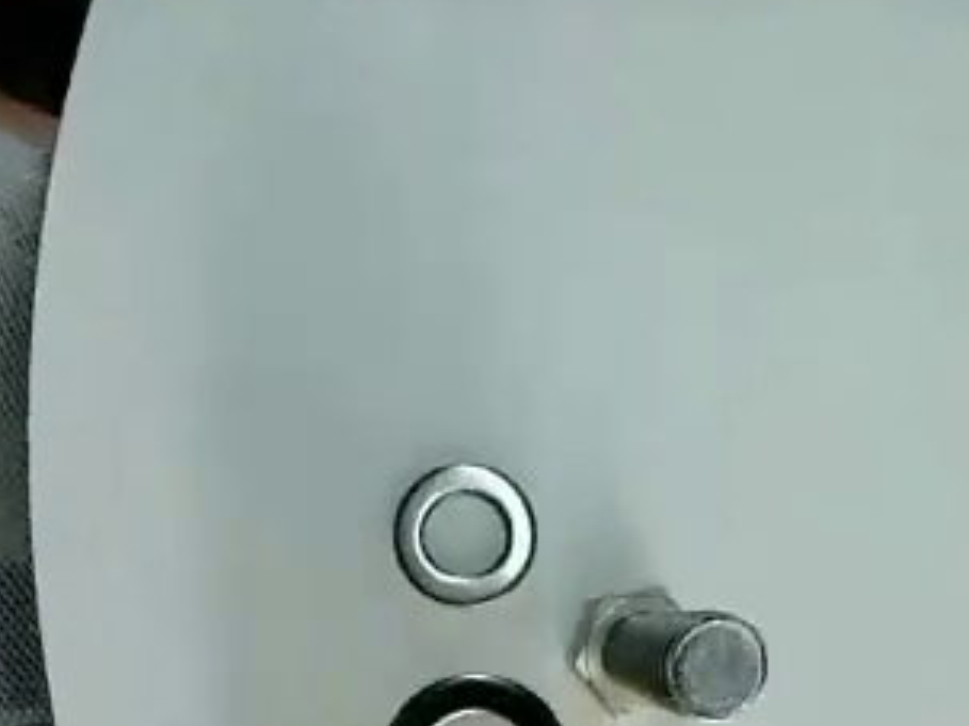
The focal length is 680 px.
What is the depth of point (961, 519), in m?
0.170
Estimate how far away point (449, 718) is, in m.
0.128
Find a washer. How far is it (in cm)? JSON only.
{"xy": [455, 481], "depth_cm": 17.9}
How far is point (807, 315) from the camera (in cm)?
18.6
